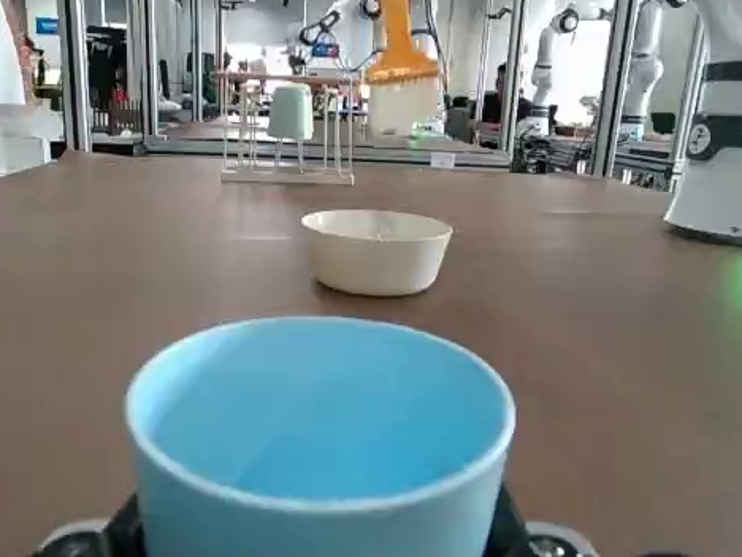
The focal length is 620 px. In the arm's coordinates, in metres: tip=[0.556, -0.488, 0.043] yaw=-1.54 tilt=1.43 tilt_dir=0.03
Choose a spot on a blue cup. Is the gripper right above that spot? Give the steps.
Blue cup: pixel (322, 522)
Spot straight below the gripper: (331, 476)
Error right in the picture ≈ 0.002 m
Error up in the picture ≈ -0.064 m
Picture right, in the arm's axes = (cos(yaw), sin(yaw)) = (cos(-1.54), sin(-1.54)) = (0.031, -1.000)
Picture up, in the arm's axes = (-sin(yaw), cos(yaw)) = (1.000, 0.031)
Move = error right · picture right + error up · picture up = 0.002 · (0.031, -1.000) + (-0.064) · (1.000, 0.031) = (-0.064, -0.004) m
Goal = tip + move = (0.556, -0.488) + (-0.064, -0.004) = (0.492, -0.492) m
Distance to move = √((-0.064)² + (-0.004)²) = 0.064 m
Lined up (within 0.02 m)? 0.064 ≥ 0.02, so no
